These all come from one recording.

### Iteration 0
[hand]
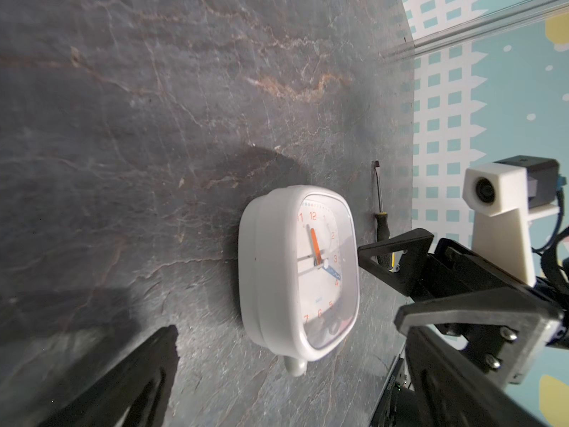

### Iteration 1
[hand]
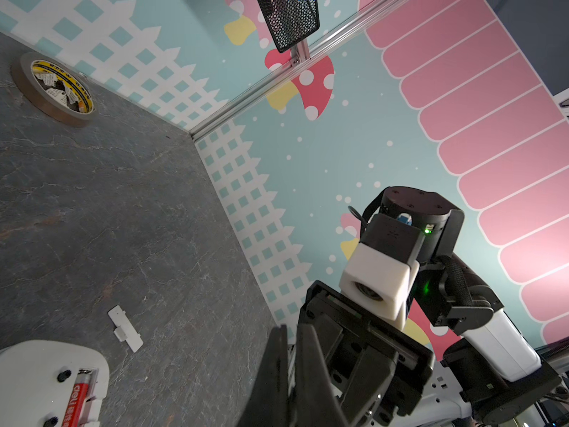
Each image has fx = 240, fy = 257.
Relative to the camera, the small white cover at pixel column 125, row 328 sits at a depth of 11.9 inches.
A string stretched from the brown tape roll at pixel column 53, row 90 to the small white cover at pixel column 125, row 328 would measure 13.0 inches.
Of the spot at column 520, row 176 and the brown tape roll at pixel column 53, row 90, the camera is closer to the brown tape roll at pixel column 53, row 90.
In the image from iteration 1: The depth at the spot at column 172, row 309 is 15.1 inches.
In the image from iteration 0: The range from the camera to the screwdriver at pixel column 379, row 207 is 14.4 inches.
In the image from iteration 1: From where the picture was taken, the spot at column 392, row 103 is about 28.0 inches away.
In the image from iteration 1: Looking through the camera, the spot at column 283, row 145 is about 31.0 inches away.
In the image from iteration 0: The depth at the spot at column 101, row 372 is 3.6 inches.
